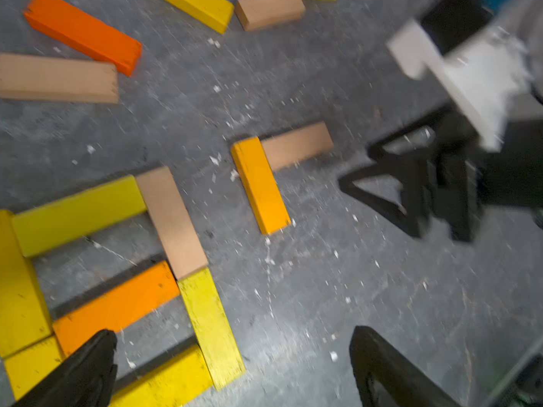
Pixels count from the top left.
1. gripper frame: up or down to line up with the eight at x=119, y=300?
Down
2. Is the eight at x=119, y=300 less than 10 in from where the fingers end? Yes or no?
Yes
